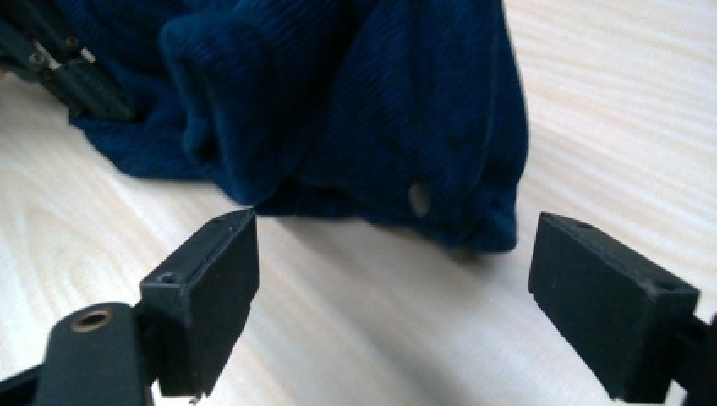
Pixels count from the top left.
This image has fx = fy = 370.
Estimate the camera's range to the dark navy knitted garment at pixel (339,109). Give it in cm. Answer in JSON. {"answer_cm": 11.1}
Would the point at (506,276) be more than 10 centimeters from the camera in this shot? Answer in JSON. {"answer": true}
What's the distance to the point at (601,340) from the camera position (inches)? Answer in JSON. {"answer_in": 2.9}
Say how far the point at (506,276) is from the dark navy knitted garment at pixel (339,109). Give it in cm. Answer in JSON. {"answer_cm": 10.8}
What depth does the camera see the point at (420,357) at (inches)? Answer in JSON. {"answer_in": 5.8}
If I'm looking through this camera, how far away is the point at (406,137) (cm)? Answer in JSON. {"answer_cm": 10.9}
